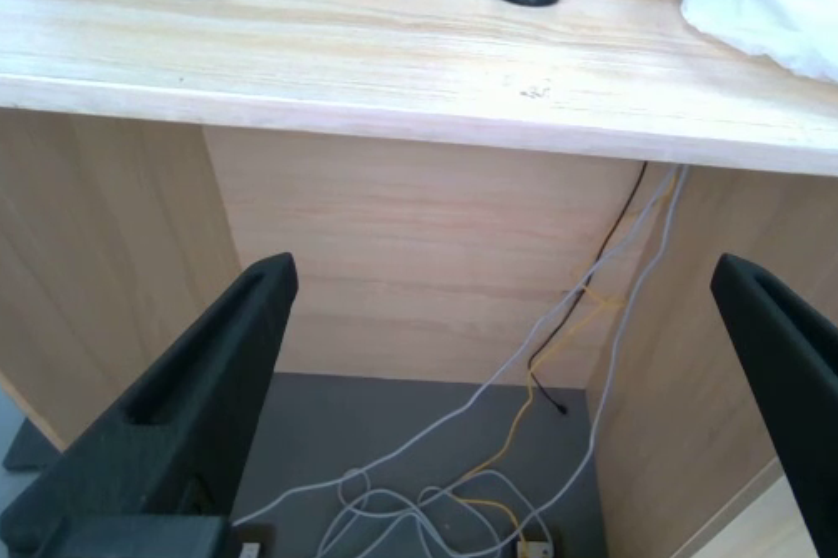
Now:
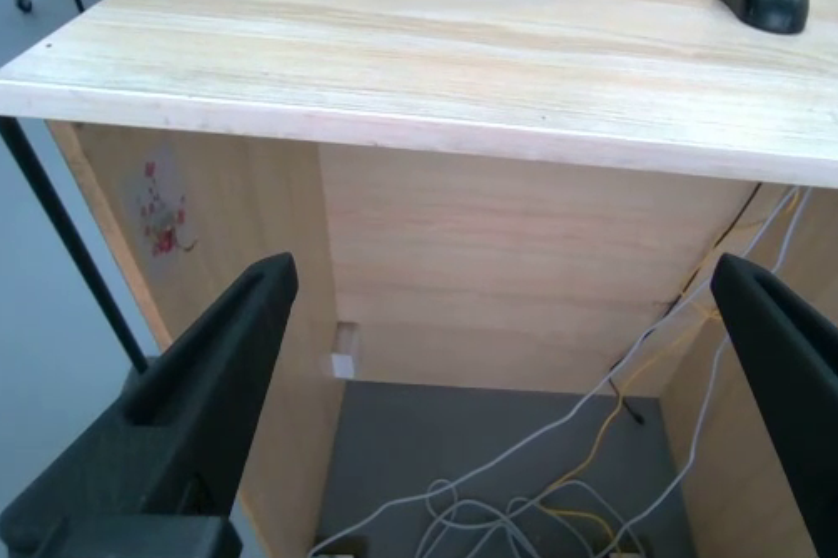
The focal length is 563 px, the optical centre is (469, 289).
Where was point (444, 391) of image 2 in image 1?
[368, 382]
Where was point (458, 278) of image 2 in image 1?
[363, 266]
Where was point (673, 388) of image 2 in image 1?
[593, 379]
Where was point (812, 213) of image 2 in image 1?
[685, 197]
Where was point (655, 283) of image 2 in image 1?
[559, 272]
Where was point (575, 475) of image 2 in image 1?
[490, 465]
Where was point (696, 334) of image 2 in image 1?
[606, 324]
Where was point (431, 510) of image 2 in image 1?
[342, 499]
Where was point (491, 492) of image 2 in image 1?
[404, 481]
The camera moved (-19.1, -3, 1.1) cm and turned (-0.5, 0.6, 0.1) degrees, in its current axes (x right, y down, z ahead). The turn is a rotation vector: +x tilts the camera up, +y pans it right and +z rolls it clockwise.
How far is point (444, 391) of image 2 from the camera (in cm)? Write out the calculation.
In image 1: (368, 382)
Lens distortion: small
Corrected for the turn = (368, 382) rotated by (0.5, -0.6, -0.1) degrees = (362, 377)
Shift in x = 362 - 444 = -82 px
Pixels from centre = 362 - 469 = -107 px
Depth = (focal length * move right - pixels from centre * move ahead) / shift = (563 * (-19.1) - (-107) * 1.1) / (-82) = (-10753.3 - (-117.7)) / (-82) = -10635.6 / (-82) = 129.7 cm
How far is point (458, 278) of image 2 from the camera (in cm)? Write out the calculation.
In image 1: (363, 266)
Lens distortion: small
Corrected for the turn = (363, 266) rotated by (0.5, -0.6, -0.1) degrees = (357, 261)
Shift in x = 357 - 458 = -101 px
Pixels from centre = 357 - 469 = -112 px
Depth = (focal length * move right - pixels from centre * move ahead) / shift = (563 * (-19.1) - (-112) * 1.1) / (-101) = (-10753.3 - (-123.2)) / (-101) = -10630.1 / (-101) = 105.2 cm
